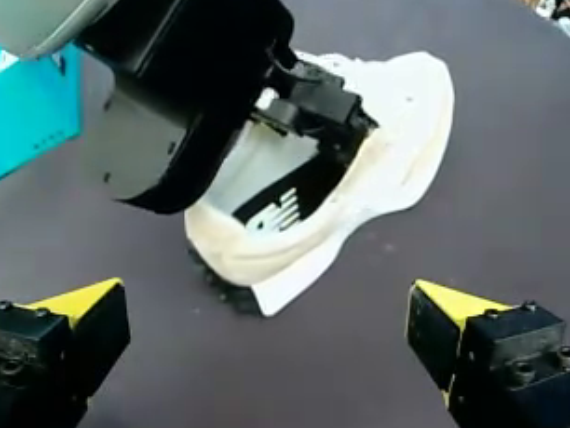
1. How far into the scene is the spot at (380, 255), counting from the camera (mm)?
Approximately 323 mm.
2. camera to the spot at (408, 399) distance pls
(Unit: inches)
The depth is 10.4 in.
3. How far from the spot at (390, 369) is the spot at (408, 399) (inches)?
That's roughly 1.1 in.
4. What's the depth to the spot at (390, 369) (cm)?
The spot at (390, 369) sits about 27.8 cm away.
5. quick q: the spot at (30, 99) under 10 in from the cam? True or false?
False
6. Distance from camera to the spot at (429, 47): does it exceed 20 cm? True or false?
True
